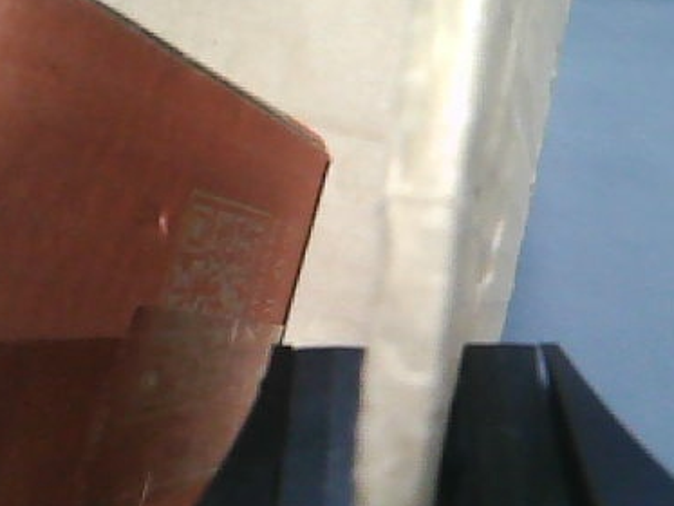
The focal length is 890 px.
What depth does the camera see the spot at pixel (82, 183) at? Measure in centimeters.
14.7 centimeters
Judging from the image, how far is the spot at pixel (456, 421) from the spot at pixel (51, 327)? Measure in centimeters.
8.0 centimeters
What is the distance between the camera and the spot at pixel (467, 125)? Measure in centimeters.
8.1 centimeters
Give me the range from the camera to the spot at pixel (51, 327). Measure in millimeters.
149 millimeters
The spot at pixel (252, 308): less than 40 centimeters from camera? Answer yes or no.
Yes
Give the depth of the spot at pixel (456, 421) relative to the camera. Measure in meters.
0.093 meters
